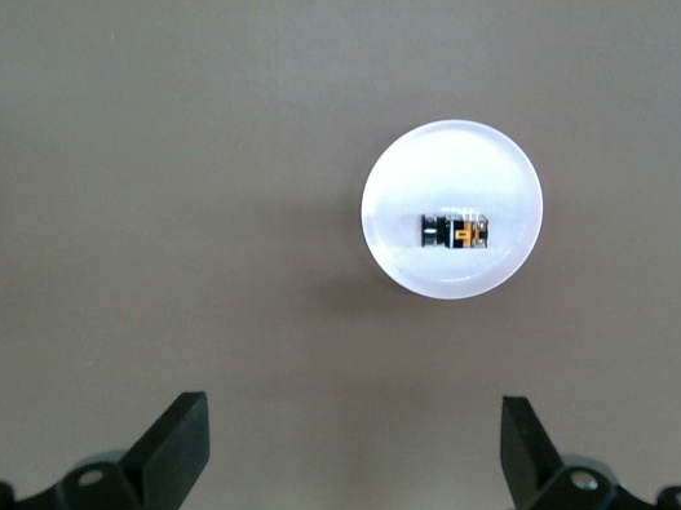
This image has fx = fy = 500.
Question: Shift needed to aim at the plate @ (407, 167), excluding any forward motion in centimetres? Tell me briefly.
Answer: Jog 3.0 cm right and 8.0 cm up.

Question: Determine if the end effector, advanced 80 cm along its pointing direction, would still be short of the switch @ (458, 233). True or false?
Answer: false

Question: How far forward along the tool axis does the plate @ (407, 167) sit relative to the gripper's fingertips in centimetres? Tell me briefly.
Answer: 35.6 cm from the fingertips.

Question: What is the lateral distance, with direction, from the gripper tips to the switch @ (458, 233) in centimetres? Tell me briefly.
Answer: That's 7.9 cm right.

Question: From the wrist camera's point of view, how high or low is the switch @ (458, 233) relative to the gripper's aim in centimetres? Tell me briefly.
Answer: Offset is 1.5 cm up.

